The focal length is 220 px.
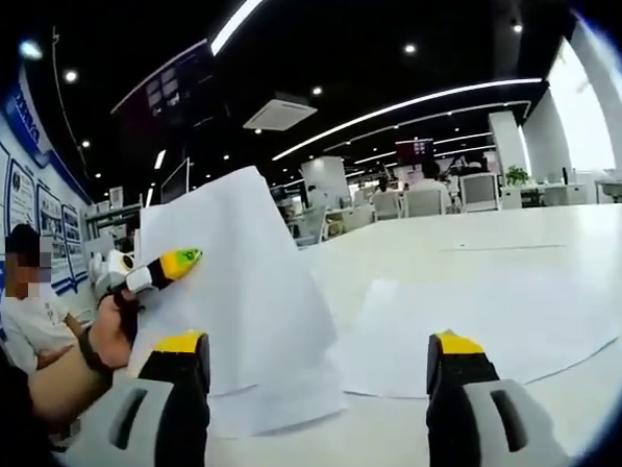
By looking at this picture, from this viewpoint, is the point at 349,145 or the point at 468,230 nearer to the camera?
the point at 468,230

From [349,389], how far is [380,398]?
2.7 centimetres

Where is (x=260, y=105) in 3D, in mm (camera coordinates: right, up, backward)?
(-795, 2002, -2970)

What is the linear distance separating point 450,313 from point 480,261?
178 mm

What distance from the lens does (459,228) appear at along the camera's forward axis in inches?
22.18

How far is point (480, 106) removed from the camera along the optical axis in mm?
3432

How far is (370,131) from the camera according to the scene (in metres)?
5.020

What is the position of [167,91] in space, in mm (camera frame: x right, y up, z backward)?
(-549, 542, -567)

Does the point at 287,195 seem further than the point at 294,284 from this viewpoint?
Yes

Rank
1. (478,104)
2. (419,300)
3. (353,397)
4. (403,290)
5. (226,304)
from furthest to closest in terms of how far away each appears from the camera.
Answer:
(478,104)
(403,290)
(419,300)
(226,304)
(353,397)

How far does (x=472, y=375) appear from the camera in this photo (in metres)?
0.060

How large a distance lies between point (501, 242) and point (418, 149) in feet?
9.337

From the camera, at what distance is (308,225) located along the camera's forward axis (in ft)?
13.543

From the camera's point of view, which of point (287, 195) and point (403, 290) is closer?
point (403, 290)

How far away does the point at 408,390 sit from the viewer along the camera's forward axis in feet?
0.375

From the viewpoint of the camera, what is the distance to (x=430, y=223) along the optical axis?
2.497 ft

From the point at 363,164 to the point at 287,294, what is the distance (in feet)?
18.778

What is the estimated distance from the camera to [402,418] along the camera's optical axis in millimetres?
91

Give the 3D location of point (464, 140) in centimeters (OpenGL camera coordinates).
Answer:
(408.6, 255.7, -446.8)

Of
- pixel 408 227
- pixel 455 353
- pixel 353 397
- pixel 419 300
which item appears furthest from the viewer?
pixel 408 227

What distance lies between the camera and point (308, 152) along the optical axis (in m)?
5.226

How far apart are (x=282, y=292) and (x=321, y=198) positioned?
5197 millimetres

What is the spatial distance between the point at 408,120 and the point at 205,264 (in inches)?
229.52
